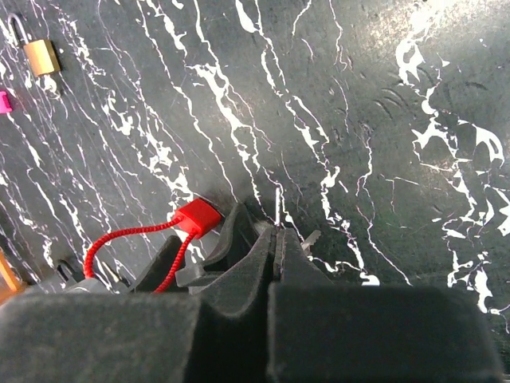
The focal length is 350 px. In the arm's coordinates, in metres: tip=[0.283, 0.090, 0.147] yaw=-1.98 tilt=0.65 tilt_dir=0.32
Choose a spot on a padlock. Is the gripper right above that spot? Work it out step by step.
Padlock: pixel (38, 49)
Spot straight below the gripper: (364, 155)
Gap right in the picture ≈ -0.341 m
Gap up in the picture ≈ 0.073 m
Picture right, in the arm's axes = (cos(yaw), sin(yaw)) = (cos(-1.98), sin(-1.98)) = (-0.398, -0.917)
Picture up, in the arm's axes = (-sin(yaw), cos(yaw)) = (0.917, -0.398)
Move = gap right × picture right + gap up × picture up = -0.341 × (-0.398, -0.917) + 0.073 × (0.917, -0.398) = (0.203, 0.284) m
Target = tip + move = (0.283, 0.090) + (0.203, 0.284) = (0.486, 0.374) m
Length of the move = √(0.203² + 0.284²) = 0.349 m
Lined up (within 0.02 m)? 0.349 ≥ 0.02, so no
